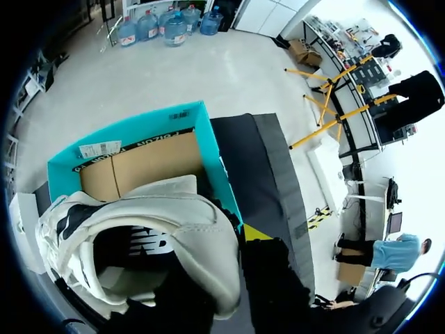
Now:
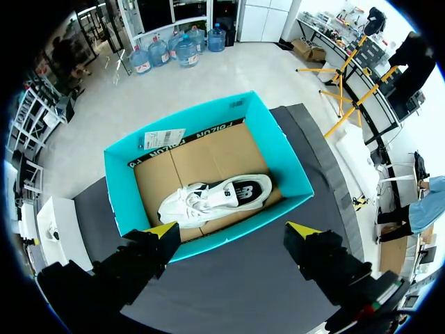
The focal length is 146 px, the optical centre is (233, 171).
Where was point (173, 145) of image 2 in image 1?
[113, 153]
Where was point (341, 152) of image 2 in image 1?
[312, 160]
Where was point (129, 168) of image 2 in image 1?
[74, 173]
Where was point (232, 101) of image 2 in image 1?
[174, 112]
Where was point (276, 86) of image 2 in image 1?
[259, 82]
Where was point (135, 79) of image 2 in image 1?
[119, 51]
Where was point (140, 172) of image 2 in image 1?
[85, 176]
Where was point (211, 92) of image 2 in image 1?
[187, 77]
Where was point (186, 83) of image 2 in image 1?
[165, 64]
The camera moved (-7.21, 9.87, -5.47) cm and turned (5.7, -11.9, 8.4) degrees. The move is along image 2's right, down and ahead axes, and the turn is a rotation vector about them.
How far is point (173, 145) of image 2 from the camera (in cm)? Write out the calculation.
In image 1: (113, 153)
Lens distortion: too large to triangulate
Estimated depth ≈ 40.5 cm
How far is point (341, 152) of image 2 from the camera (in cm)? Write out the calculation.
In image 1: (312, 160)
Lens distortion: too large to triangulate
Estimated depth ≈ 134.5 cm
